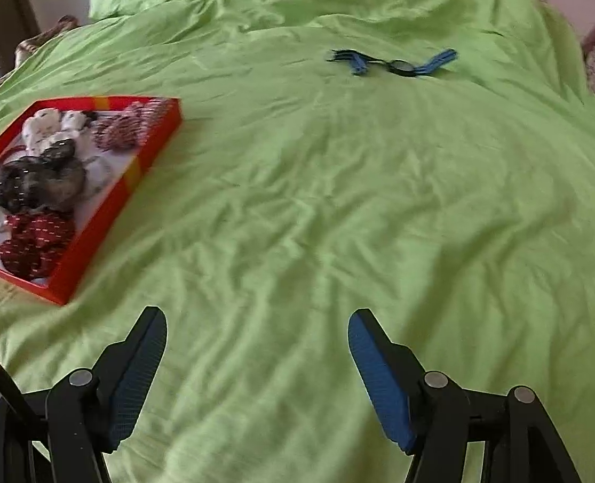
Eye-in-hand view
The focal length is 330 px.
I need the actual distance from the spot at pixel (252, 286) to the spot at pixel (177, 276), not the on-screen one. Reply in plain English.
Straight-line distance, the spot at pixel (252, 286) to the spot at pixel (177, 276): 0.056 m.
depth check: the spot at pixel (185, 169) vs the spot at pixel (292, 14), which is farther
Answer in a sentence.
Comparing the spot at pixel (292, 14) and the spot at pixel (185, 169), the more distant object is the spot at pixel (292, 14).
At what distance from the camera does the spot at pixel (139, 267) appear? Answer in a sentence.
The depth of the spot at pixel (139, 267) is 0.230 m.
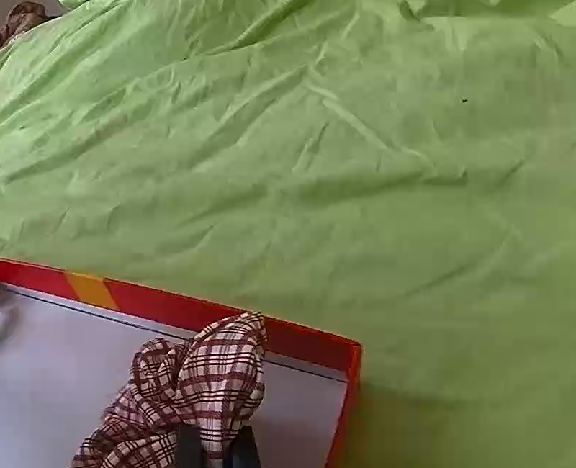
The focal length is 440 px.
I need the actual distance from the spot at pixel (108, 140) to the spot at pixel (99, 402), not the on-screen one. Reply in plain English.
Straight-line distance, the spot at pixel (108, 140) to the spot at pixel (99, 402): 0.203 m.
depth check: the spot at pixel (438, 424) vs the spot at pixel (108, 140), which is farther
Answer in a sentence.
Comparing the spot at pixel (108, 140) and the spot at pixel (438, 424), the more distant object is the spot at pixel (108, 140).
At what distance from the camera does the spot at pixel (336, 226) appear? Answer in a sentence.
The depth of the spot at pixel (336, 226) is 0.210 m.
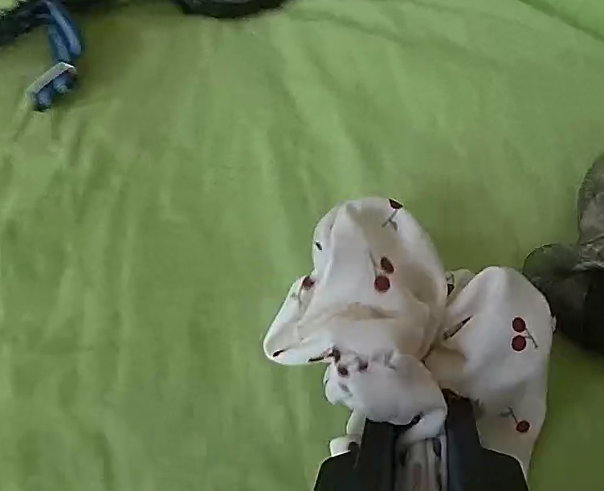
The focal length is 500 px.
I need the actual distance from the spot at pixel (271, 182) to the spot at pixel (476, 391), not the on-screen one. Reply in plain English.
Straight-line distance, the spot at pixel (271, 182) to the spot at pixel (476, 391): 0.089 m.
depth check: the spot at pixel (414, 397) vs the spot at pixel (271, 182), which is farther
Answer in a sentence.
Comparing the spot at pixel (271, 182) and the spot at pixel (414, 397), the more distant object is the spot at pixel (271, 182).
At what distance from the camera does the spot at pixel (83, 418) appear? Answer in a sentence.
The depth of the spot at pixel (83, 418) is 0.118 m.
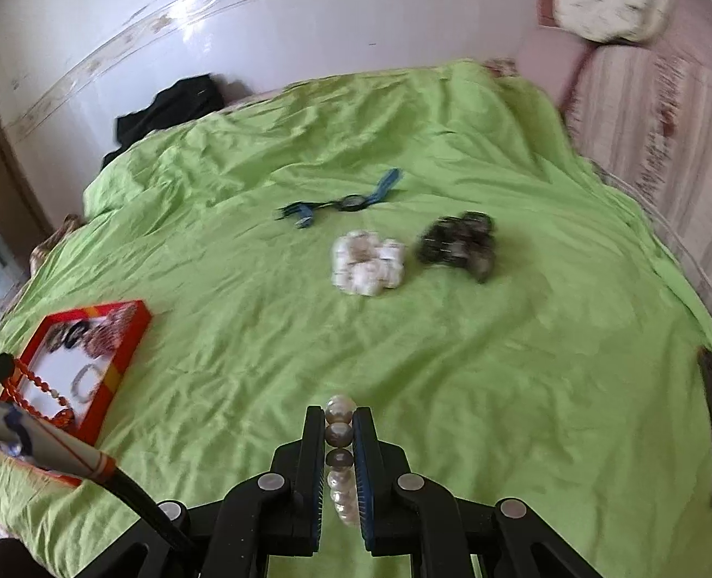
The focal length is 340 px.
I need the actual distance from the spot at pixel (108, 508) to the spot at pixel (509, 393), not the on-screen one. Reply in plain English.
Straight-line distance, the spot at pixel (108, 508) to the spot at pixel (509, 393): 0.379 m.
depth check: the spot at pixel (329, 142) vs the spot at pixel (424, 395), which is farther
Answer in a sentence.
Comparing the spot at pixel (424, 395) and the spot at pixel (329, 142), the more distant object is the spot at pixel (329, 142).
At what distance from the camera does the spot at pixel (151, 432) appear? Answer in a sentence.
The depth of the spot at pixel (151, 432) is 0.260 m.
